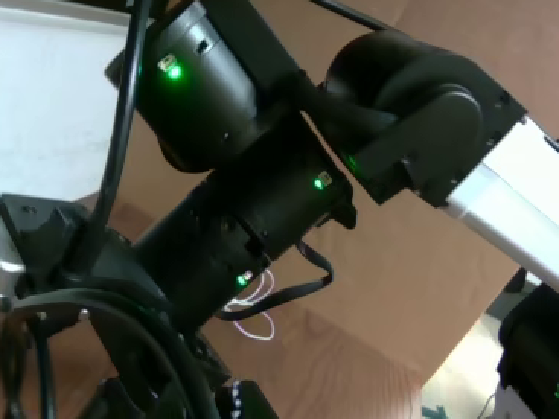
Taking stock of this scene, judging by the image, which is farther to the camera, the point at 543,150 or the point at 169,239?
the point at 543,150

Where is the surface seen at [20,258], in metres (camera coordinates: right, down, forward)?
(-0.095, 0.018, 0.170)

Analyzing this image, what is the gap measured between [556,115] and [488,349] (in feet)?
11.183

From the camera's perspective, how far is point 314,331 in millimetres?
1017

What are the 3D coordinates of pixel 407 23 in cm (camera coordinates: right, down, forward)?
(20.9, -31.1, 88.1)

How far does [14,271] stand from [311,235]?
88.7 centimetres

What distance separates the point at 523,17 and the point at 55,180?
0.838m

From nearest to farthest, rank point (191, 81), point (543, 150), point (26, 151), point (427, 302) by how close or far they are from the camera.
point (191, 81)
point (543, 150)
point (26, 151)
point (427, 302)

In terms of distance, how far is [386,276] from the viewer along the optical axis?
3.369 ft

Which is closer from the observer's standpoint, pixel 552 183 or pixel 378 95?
pixel 378 95

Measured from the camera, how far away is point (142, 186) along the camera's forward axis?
1095 mm

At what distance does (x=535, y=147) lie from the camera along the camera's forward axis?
0.868 feet

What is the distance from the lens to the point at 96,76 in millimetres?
860

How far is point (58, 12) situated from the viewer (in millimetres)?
685

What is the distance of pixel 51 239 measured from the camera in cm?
18.2

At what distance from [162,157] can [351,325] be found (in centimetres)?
54.4

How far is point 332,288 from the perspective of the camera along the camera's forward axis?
1.060 meters

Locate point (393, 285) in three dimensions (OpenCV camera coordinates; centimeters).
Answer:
(22.4, 15.4, 102.9)

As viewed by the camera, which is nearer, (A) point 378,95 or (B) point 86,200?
(A) point 378,95

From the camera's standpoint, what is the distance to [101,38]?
2.674ft

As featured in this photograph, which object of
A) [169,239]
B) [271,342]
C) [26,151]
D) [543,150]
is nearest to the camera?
[169,239]

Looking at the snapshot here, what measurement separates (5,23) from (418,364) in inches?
38.23

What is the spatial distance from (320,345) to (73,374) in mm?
509
